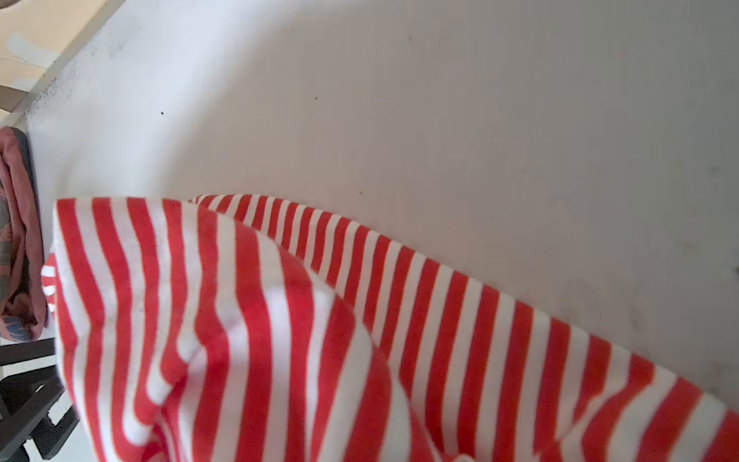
Guess how far the spot at pixel x=682, y=154 is from the lens. (Unit: m) -> 0.112 m
How far is the spot at pixel x=487, y=403 from me, looking through this camera (m)? -> 0.124 m
Which object lies further away from the lens, the spot at pixel x=200, y=157 or the spot at pixel x=568, y=9? -> the spot at pixel x=200, y=157
closer one? the spot at pixel x=15, y=163 / the spot at pixel x=575, y=411 -> the spot at pixel x=575, y=411
